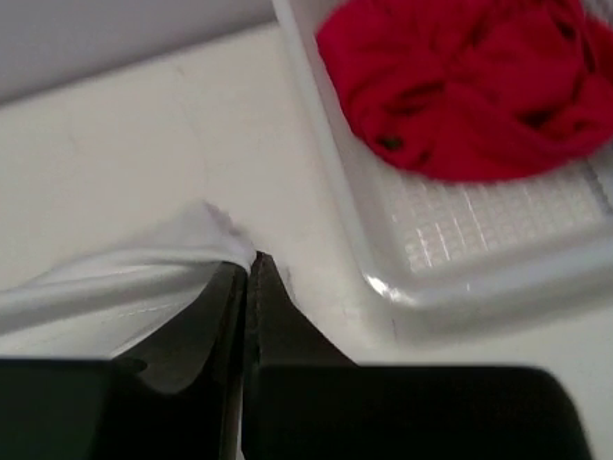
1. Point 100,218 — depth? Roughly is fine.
512 mm
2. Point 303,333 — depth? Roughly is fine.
91 mm
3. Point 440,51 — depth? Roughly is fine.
461 mm
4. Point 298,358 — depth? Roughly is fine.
80 mm
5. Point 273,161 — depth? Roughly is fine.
509 mm
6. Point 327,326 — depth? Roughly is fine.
456 mm
